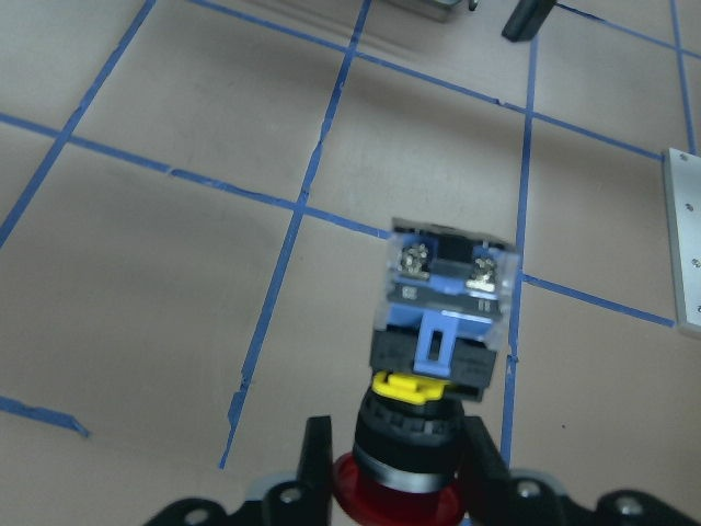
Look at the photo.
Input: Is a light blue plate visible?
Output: No
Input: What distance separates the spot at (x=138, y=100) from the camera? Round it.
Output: Estimated at 0.53 m.
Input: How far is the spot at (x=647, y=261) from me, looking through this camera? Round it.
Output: Its depth is about 0.58 m.
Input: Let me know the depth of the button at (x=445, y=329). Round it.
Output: It's roughly 0.12 m from the lens.
